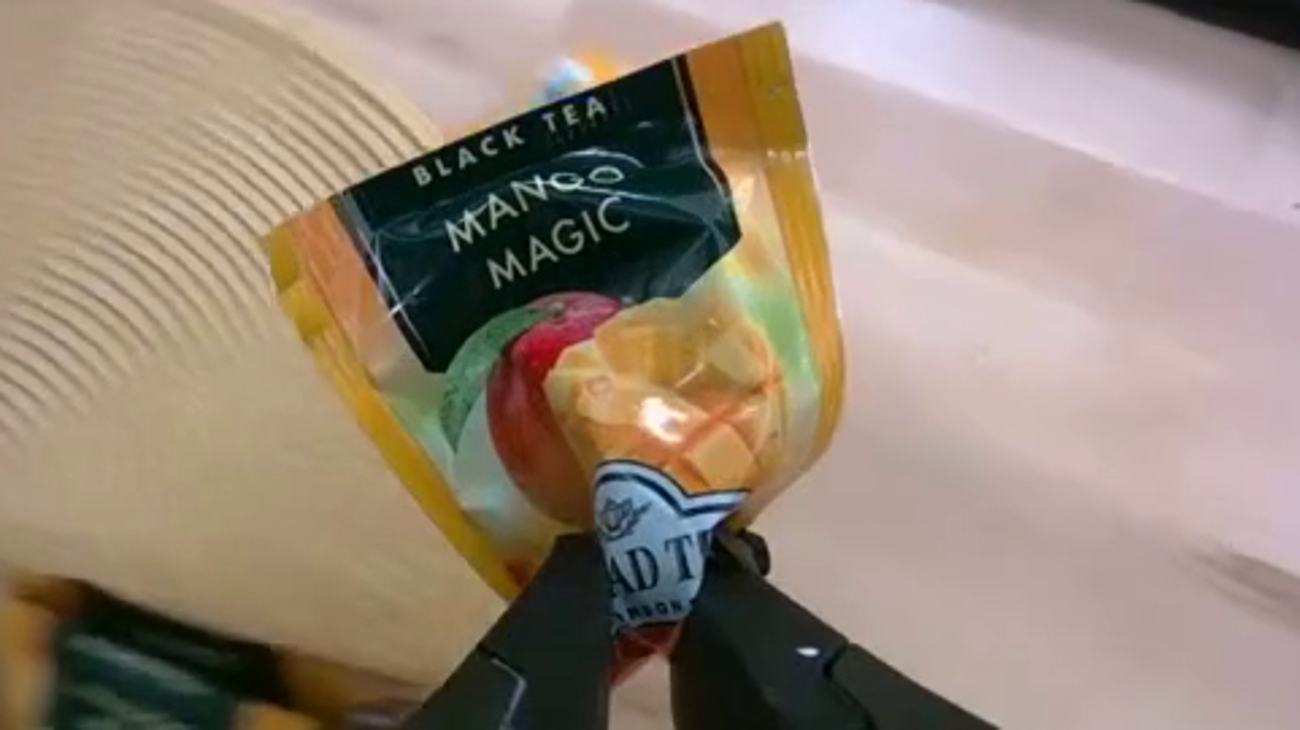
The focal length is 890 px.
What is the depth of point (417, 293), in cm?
11.5
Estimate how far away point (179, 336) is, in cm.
24.9
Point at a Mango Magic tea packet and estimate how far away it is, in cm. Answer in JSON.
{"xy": [558, 290], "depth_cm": 11.5}
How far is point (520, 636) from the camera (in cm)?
7.7
